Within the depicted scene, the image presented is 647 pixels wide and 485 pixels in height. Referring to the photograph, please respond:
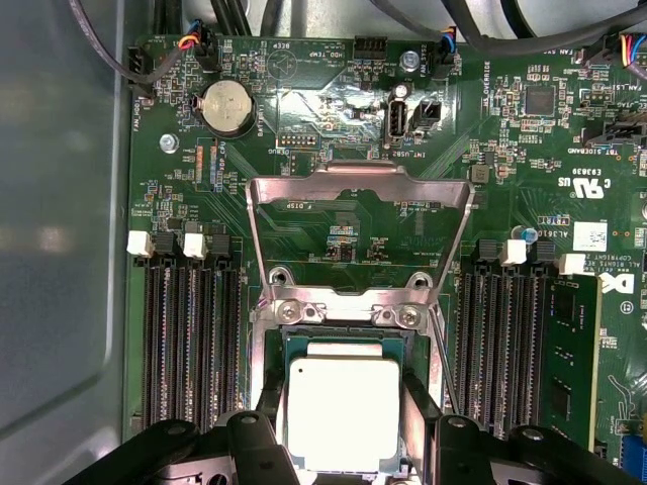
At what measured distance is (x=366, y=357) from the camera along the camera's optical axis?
0.16m

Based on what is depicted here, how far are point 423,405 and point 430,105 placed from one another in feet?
0.35

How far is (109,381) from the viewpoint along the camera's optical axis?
0.16m

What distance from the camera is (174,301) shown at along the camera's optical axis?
160mm

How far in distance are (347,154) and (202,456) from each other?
116 mm

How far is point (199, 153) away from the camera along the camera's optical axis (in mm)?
162

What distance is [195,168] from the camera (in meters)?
0.16

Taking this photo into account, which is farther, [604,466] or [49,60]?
[49,60]

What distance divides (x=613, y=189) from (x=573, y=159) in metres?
0.02

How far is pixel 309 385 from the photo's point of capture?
0.15 m

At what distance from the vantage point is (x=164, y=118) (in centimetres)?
16.2

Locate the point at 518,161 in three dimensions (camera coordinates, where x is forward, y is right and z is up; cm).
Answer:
(15.9, 7.8, 3.6)

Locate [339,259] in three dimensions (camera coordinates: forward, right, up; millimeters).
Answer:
(161, 7, -4)

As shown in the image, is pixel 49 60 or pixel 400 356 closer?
pixel 49 60

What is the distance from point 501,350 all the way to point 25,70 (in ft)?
0.60

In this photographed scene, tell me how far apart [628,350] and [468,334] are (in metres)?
0.07

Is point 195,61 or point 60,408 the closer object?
point 60,408

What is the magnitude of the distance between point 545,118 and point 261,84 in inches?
4.50

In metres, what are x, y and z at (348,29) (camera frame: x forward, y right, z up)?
(0.172, 0.012, 0.095)

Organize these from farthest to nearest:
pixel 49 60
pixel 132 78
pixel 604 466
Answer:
pixel 132 78
pixel 49 60
pixel 604 466

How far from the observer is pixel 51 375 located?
4.90 inches

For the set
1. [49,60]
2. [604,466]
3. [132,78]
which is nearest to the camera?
[604,466]

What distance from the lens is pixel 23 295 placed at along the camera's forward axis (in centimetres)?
11.2
